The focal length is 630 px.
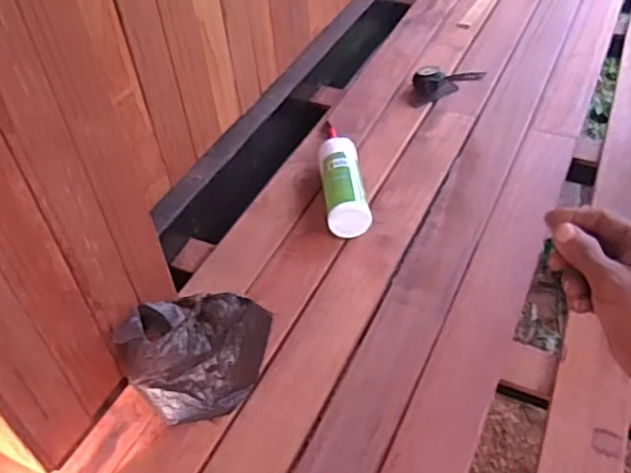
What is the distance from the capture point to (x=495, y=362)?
80.3cm

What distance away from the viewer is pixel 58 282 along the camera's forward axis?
658 millimetres

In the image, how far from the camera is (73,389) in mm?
724

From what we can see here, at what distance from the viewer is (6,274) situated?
591 mm

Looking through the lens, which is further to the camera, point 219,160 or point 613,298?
point 219,160

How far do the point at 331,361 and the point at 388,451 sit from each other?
14.0 centimetres

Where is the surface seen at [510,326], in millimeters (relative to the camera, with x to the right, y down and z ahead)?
(263, 121, 847)

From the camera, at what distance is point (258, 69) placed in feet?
3.41

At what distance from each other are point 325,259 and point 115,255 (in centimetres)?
32.9

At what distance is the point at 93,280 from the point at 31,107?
8.48 inches

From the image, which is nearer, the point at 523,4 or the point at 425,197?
the point at 425,197

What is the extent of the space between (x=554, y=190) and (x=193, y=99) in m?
0.59

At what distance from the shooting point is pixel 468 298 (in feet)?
2.86

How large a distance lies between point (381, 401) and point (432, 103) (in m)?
0.66

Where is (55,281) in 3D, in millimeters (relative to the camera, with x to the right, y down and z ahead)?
(-270, 46, 654)

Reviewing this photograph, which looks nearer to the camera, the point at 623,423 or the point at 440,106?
the point at 623,423

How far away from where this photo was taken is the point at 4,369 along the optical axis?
0.62 meters

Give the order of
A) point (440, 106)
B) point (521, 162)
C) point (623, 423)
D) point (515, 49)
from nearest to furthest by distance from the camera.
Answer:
point (623, 423), point (521, 162), point (440, 106), point (515, 49)

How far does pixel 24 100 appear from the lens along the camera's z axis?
22.02 inches

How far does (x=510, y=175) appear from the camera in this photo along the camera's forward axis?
1.05 m

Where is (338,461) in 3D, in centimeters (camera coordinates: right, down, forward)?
(2.6, 25.8, 71.8)

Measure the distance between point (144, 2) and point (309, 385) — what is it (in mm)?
510

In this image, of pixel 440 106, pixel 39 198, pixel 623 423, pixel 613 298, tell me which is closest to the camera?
pixel 613 298
